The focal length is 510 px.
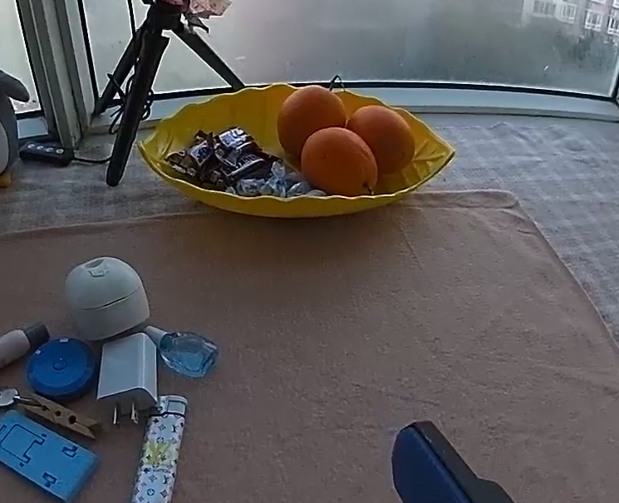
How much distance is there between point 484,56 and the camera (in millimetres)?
680

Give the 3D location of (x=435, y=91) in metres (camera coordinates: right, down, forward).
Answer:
(0.185, -0.219, 0.684)

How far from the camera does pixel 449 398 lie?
0.343m

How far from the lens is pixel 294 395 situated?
33.3 centimetres

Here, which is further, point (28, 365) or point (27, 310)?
point (27, 310)

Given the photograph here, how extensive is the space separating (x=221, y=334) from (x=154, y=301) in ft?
0.204

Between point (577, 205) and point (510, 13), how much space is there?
0.960 feet

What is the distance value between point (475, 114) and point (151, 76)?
454 mm

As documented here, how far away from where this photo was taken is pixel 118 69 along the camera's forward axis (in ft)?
1.633

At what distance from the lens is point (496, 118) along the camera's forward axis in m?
0.690

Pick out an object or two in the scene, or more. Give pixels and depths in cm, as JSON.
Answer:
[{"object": "blue flat holder", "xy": [41, 458], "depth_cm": 26.6}, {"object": "white charger", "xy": [127, 371], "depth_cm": 30.1}, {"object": "yellow bowl", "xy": [422, 171], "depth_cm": 49.7}, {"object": "patterned lighter", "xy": [158, 466], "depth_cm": 27.3}, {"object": "clothespin", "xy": [61, 414], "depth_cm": 28.9}, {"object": "blue round case", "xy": [61, 367], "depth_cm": 31.1}]

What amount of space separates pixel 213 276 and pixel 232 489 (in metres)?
0.180

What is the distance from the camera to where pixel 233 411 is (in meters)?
0.319

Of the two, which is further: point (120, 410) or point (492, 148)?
point (492, 148)

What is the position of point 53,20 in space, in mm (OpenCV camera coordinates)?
(-252, -248, 448)

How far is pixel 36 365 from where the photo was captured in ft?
1.009

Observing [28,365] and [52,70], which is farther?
[52,70]

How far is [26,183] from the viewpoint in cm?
48.8
